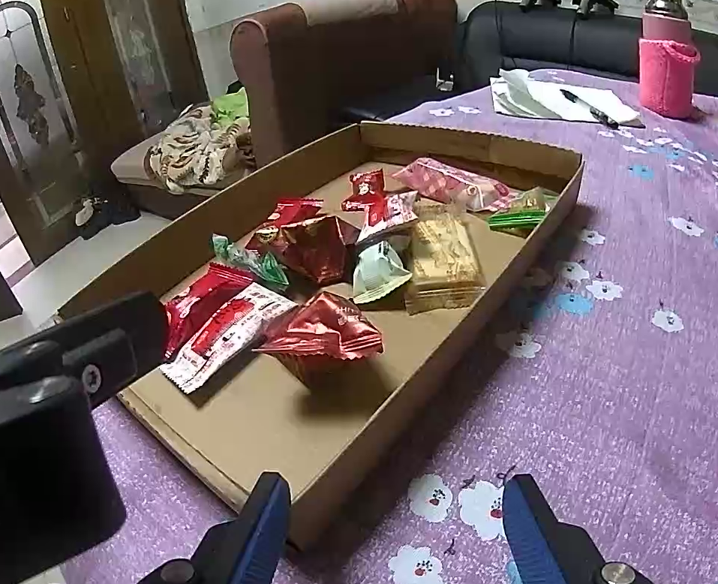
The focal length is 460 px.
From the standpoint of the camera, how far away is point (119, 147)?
108.23 inches

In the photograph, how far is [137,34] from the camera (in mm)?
2544

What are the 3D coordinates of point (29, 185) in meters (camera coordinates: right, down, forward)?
(-2.071, -0.753, 2.317)

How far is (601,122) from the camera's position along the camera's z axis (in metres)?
0.469

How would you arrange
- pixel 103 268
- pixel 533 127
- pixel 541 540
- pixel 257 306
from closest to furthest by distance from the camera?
pixel 541 540 → pixel 257 306 → pixel 533 127 → pixel 103 268

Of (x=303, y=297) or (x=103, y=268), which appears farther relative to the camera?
(x=103, y=268)

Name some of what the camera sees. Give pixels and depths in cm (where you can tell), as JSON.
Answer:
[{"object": "pink-sleeved bottle", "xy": [668, 70], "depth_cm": 44.9}, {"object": "tan biscuit pack", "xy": [443, 257], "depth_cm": 25.0}, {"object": "shallow cardboard tray", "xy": [455, 355]}]

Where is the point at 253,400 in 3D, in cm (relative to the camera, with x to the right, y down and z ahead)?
(-4.8, 4.8, 20.3)

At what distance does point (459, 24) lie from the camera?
5.709ft

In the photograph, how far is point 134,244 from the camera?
230.7cm

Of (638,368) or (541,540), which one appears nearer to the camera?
(541,540)

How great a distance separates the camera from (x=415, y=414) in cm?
17.6

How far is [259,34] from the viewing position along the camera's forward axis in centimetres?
118.2

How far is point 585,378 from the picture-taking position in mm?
186

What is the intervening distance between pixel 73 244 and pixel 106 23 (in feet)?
4.868

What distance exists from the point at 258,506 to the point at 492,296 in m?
0.144

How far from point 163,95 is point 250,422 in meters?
3.364

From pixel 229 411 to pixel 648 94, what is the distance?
2.057ft
